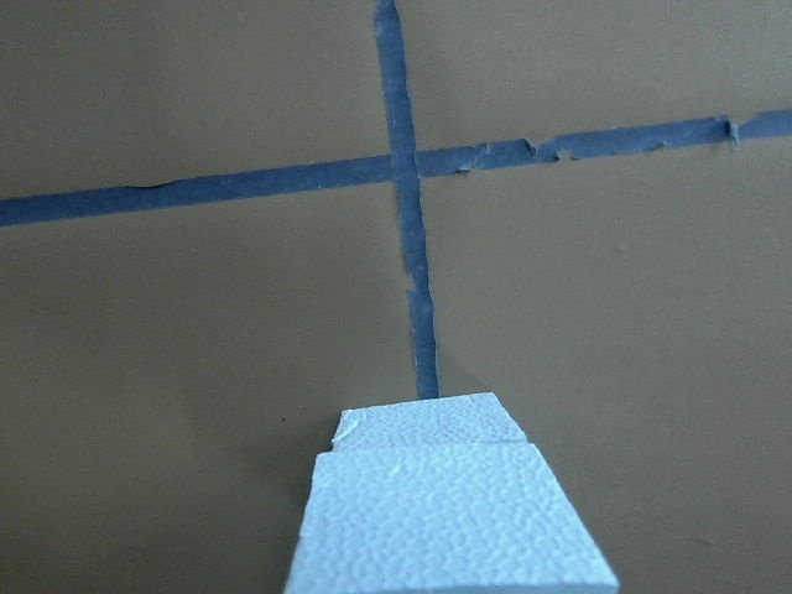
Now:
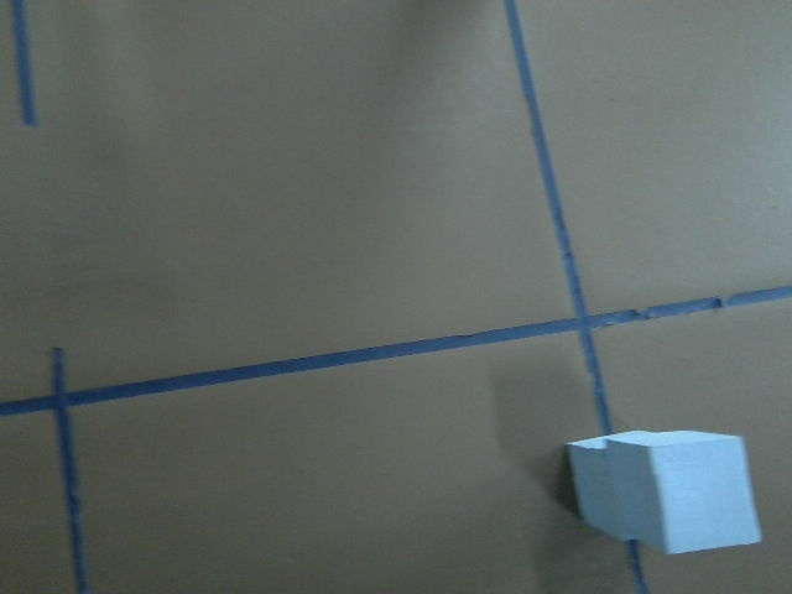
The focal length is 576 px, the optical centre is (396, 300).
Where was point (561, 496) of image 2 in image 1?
hidden
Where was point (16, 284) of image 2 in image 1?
out of view
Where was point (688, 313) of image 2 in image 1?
[648, 152]
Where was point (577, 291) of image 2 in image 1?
[400, 97]
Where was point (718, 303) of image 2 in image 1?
[720, 132]
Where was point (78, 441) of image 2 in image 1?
out of view
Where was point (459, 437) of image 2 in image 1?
[133, 389]
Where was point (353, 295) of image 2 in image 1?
out of view
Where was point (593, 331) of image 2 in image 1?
[423, 183]
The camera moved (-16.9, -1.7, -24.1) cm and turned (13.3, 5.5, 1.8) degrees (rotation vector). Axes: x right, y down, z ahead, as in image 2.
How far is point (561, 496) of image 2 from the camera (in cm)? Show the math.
Same point in image 1: hidden, so can't triangulate
Estimated depth: about 44.2 cm
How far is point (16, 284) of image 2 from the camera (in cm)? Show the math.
Same point in image 1: out of view, so can't triangulate
Estimated depth: about 41.4 cm
